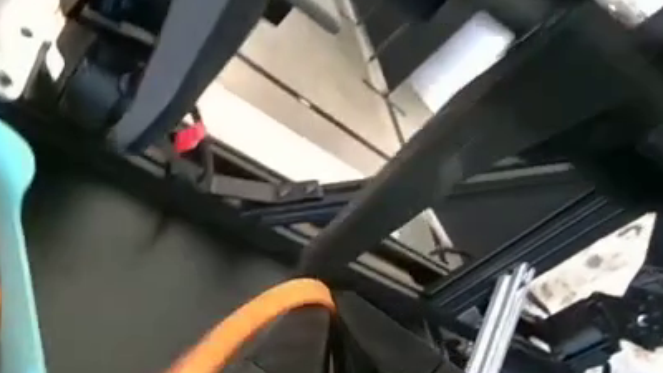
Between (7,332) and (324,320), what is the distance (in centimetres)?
16.1

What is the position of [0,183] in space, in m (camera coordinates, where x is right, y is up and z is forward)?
(-0.141, 0.002, 0.217)

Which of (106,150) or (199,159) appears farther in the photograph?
(199,159)

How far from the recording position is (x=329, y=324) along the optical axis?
88mm

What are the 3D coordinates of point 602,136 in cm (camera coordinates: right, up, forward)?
(5.9, 1.1, 12.5)

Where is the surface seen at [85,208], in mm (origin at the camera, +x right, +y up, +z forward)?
(-140, -12, 293)

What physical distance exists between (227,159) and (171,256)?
3.66 inches

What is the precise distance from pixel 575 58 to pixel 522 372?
56.7 centimetres

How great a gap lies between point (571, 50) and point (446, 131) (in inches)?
1.03

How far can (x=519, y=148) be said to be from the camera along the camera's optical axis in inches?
4.29

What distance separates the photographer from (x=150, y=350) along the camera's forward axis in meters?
0.264

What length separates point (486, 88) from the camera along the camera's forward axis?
0.105 m

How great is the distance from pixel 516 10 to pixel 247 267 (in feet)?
0.906

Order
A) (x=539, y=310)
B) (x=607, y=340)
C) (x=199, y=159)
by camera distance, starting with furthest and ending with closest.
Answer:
(x=539, y=310), (x=607, y=340), (x=199, y=159)

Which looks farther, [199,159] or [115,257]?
[199,159]

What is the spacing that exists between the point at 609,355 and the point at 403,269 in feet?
0.958

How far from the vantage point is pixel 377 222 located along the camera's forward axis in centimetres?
10.7

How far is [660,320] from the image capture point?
58.1 cm

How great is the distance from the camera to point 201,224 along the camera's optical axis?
13.92 inches

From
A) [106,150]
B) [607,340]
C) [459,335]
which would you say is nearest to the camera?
[106,150]

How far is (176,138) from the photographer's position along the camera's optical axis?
14.05 inches

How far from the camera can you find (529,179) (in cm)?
40.2

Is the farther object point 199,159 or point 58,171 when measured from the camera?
point 199,159
